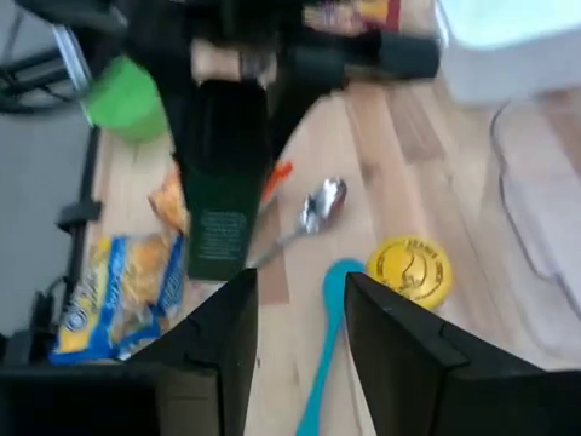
the box near (220,206) camera distance: 0.156 metres
the surface at (144,52) camera distance: 0.150 metres
the surface at (374,112) camera distance: 0.431 metres
the surface at (70,339) camera distance: 0.344 metres
the surface at (271,213) camera distance: 0.404 metres
the surface at (346,136) camera distance: 0.426 metres
